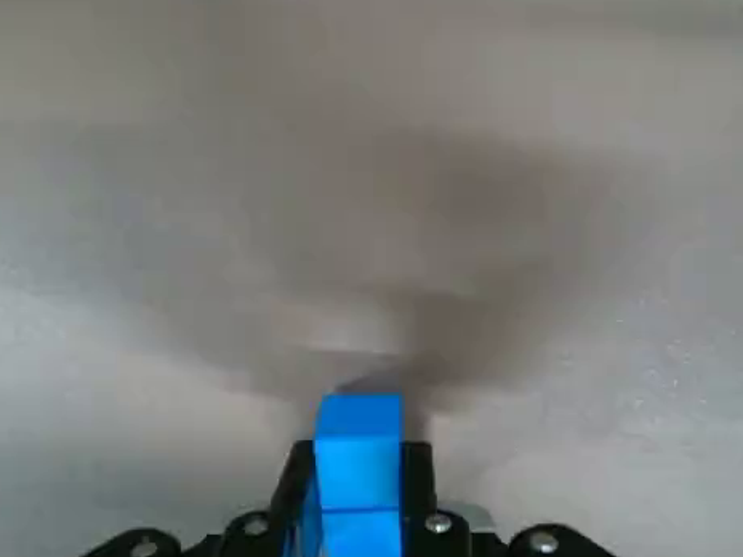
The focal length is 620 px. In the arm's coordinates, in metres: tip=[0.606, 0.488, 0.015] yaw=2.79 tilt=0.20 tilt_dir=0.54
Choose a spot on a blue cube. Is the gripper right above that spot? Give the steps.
Blue cube: at (359, 464)
Going straight down, the gripper lands at: (366, 467)
Offset right in the image ≈ 0.001 m
Offset up in the image ≈ 0.012 m
Image right, in the arm's axes = (cos(yaw), sin(yaw)) = (cos(2.79), sin(2.79)) = (-0.939, 0.344)
Image up, in the arm's axes = (-sin(yaw), cos(yaw)) = (-0.344, -0.939)
Move = offset right × image right + offset up × image up = 0.001 × (-0.939, 0.344) + 0.012 × (-0.344, -0.939) = (-0.005, -0.011) m
New position = tip + move = (0.606, 0.488) + (-0.005, -0.011) = (0.601, 0.477) m
Distance to move = √((-0.005)² + (-0.011)²) = 0.012 m
Lined up (within 0.02 m)? 0.012 < 0.02, so yes
